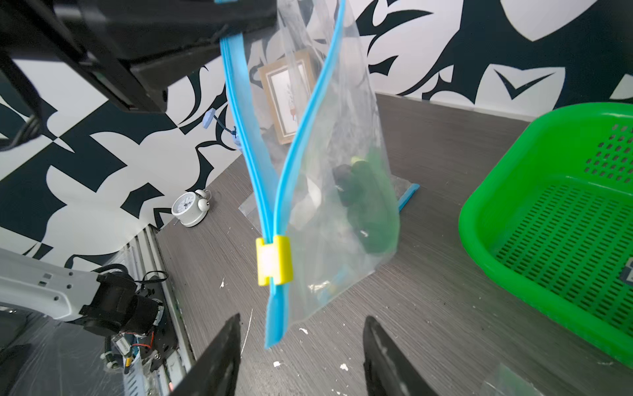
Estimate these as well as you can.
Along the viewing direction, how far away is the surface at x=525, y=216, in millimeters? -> 314
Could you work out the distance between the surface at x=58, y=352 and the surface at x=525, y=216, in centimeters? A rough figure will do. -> 99
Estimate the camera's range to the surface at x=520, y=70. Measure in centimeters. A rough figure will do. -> 39
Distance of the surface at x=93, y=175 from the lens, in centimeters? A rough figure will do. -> 58
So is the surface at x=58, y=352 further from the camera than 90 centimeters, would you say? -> No.
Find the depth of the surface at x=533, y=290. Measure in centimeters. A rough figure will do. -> 20
